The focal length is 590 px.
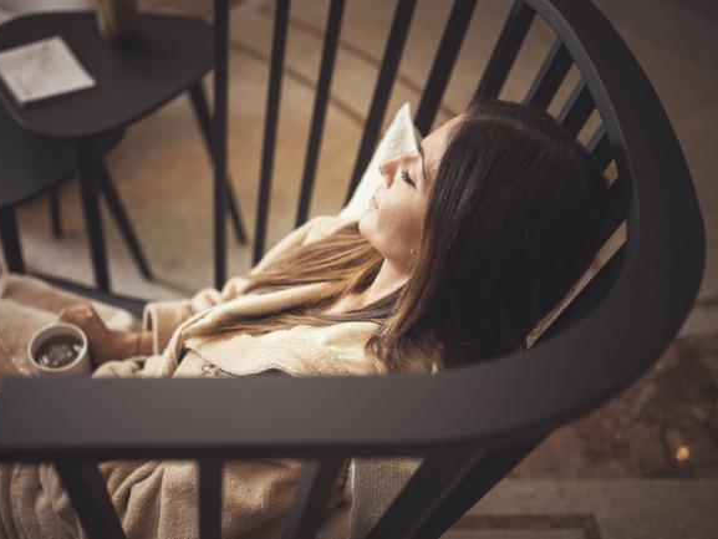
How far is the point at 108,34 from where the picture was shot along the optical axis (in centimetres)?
113

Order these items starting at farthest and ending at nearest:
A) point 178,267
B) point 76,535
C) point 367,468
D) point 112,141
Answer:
point 178,267
point 112,141
point 76,535
point 367,468

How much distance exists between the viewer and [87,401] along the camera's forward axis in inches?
10.1

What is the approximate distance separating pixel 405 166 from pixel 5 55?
3.04 ft

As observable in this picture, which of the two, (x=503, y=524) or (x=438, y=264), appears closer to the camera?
(x=438, y=264)

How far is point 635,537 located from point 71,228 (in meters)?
1.40

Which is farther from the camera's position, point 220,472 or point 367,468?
point 367,468

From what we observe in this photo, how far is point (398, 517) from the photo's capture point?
410 millimetres

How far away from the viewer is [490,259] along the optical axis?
1.66ft

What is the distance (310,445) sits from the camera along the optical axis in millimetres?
249

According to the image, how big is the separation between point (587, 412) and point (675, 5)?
87.0 inches

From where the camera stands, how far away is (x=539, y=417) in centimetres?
26

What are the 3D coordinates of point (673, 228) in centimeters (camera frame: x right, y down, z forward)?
(18, -2, 35)

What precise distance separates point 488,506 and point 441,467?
76 cm

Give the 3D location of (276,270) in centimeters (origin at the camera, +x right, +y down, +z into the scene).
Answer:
(-11, 0, 78)

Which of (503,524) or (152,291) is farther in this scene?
(152,291)

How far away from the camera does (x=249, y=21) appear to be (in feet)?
6.70

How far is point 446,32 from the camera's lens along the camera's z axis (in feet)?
2.09

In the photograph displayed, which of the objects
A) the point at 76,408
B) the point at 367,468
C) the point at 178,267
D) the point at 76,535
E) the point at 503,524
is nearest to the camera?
the point at 76,408

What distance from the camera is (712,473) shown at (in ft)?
3.44

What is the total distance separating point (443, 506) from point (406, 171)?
1.06 ft

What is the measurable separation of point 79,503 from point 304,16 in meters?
2.03

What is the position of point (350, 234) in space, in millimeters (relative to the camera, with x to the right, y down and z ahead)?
(-11, -45, 759)
